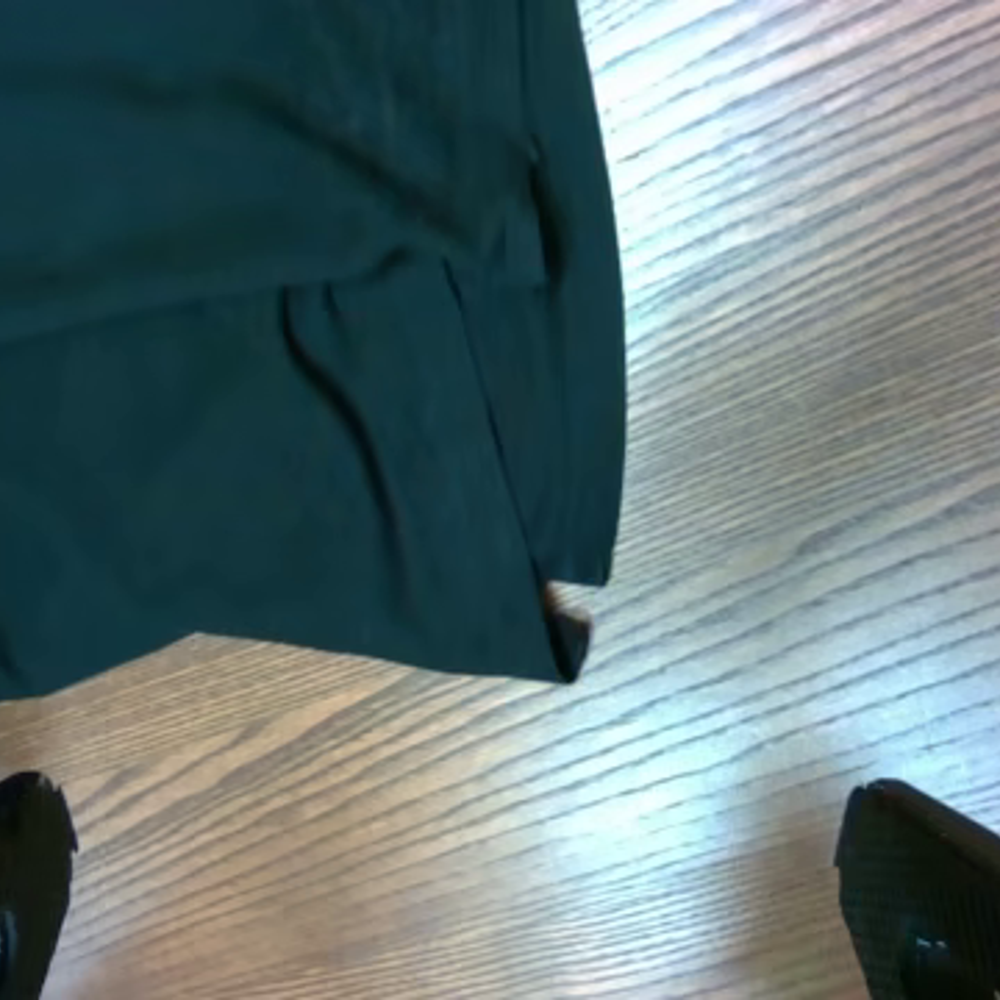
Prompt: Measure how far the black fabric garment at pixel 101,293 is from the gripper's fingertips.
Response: ~296 mm

